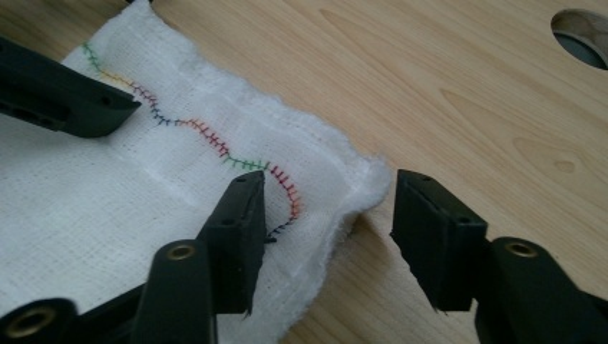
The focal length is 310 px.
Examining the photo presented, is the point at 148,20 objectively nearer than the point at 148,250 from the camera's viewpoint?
No

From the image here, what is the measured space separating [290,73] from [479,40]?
10.8 cm

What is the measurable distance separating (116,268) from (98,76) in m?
0.066

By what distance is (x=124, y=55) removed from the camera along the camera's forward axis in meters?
0.111

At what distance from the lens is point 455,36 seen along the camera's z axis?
0.553 ft

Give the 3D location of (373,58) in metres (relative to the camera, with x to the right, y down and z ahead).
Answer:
(0.035, -0.057, 0.155)

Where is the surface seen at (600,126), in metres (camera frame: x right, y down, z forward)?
(0.144, -0.022, 0.150)

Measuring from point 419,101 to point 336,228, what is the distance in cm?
8.5

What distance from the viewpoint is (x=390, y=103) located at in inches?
5.66

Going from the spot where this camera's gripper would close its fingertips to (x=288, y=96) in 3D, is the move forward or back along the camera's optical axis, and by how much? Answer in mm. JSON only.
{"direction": "forward", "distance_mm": 27}

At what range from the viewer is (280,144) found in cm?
10.1

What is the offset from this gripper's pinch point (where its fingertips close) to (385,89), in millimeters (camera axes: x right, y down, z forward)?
(30, -45, 35)

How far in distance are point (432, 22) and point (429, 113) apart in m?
0.065

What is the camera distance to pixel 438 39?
0.166m

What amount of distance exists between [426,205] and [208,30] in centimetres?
13.3

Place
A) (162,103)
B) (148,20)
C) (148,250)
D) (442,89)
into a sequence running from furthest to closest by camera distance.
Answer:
(442,89) → (148,20) → (162,103) → (148,250)

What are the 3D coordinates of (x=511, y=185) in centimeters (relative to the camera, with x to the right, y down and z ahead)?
(8.8, 0.6, 13.1)

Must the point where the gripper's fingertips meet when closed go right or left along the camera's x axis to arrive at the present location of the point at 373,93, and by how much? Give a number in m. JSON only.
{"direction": "right", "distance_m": 0.024}

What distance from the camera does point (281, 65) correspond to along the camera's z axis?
14.7 cm

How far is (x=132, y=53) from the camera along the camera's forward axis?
112 millimetres

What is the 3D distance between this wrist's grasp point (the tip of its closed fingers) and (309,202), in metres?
0.019

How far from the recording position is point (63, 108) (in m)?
0.088

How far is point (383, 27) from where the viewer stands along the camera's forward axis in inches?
6.53

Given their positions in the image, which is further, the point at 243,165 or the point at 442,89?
the point at 442,89

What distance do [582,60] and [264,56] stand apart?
0.609 ft

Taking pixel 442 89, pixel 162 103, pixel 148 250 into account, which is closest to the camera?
pixel 148 250

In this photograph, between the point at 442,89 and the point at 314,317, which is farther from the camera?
the point at 442,89
